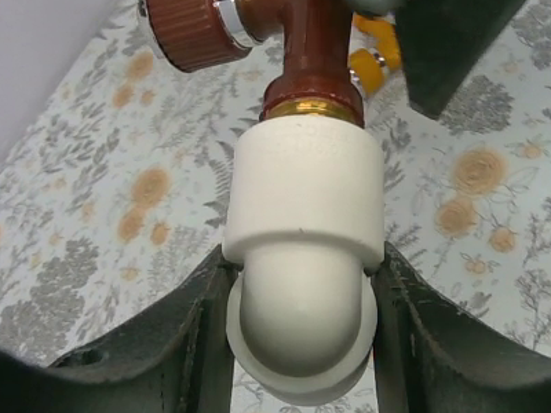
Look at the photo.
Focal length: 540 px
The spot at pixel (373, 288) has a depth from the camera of 0.124 m.
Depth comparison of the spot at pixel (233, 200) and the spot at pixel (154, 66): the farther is the spot at pixel (154, 66).
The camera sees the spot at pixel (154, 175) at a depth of 0.551 m.
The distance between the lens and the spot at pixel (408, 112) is 0.449 m.
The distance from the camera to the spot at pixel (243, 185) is 0.120 m.
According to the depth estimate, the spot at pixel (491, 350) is 0.076 m from the camera.
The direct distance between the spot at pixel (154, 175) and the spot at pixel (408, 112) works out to 0.259 m.
